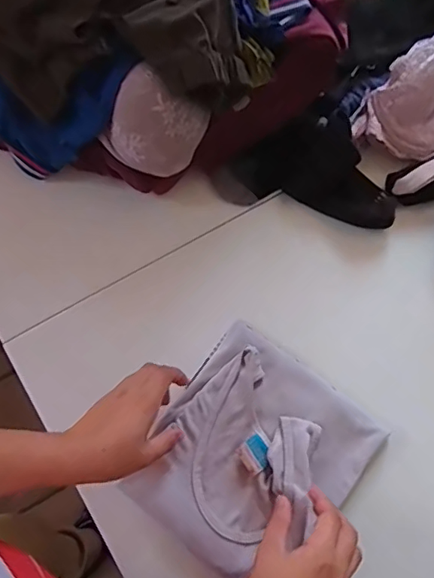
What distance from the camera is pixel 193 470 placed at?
53.2 centimetres

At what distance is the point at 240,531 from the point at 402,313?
12.02 inches

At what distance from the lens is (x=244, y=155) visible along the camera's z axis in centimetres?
63.8

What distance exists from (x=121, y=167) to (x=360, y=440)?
39.4 cm

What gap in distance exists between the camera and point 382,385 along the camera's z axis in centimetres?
62.7

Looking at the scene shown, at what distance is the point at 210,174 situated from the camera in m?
0.644

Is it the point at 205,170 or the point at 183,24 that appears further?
the point at 205,170

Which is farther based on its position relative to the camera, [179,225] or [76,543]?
[76,543]

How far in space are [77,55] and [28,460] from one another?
0.374m

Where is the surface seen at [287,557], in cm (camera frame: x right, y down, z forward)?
(5.9, 22.2, 43.0)

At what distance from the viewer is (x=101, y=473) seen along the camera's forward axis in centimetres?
45.0

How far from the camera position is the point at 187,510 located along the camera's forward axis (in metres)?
0.520

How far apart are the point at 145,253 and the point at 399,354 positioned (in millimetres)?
322

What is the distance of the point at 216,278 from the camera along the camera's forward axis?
0.628 m

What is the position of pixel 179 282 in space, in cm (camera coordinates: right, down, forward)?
(-4.4, -0.8, 62.4)

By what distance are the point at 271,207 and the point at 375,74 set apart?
8.40 inches

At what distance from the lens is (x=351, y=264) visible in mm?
627

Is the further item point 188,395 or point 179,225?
point 179,225

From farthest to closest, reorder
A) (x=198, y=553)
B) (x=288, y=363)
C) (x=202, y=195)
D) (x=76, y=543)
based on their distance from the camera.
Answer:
(x=76, y=543)
(x=202, y=195)
(x=288, y=363)
(x=198, y=553)

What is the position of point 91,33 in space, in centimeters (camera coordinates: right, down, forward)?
(-11.9, -24.2, 51.3)

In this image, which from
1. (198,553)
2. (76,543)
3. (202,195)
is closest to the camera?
(198,553)

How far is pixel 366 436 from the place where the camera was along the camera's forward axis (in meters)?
0.556

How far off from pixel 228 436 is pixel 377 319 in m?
0.223
